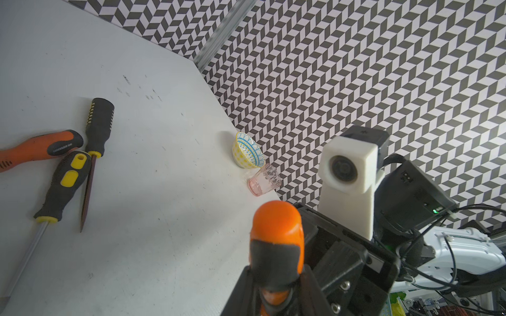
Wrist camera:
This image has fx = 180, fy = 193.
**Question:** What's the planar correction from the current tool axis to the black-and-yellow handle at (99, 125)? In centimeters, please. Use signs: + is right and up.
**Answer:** [-24.1, 2.5]

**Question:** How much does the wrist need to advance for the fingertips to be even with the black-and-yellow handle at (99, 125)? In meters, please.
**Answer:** 0.191

